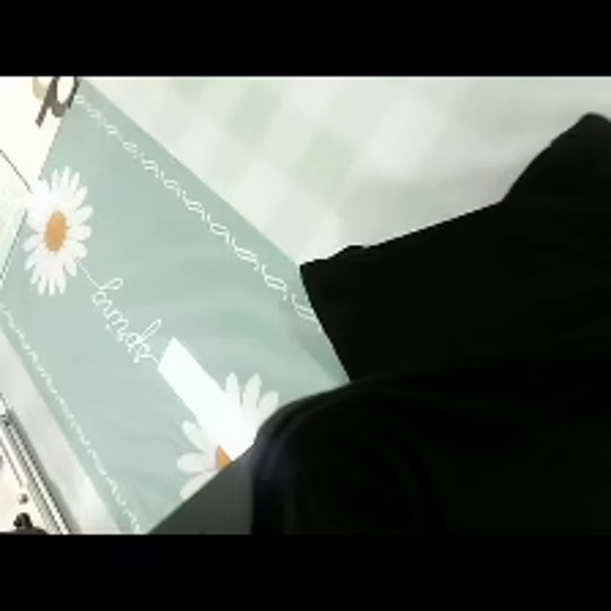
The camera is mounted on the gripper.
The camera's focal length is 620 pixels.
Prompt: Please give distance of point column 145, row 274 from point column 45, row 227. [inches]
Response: 7.1

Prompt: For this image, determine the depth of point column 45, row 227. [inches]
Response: 24.5

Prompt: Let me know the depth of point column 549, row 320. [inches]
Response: 11.1

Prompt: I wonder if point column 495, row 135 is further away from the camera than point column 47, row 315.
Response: No

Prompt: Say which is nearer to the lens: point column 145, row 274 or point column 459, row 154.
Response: point column 459, row 154

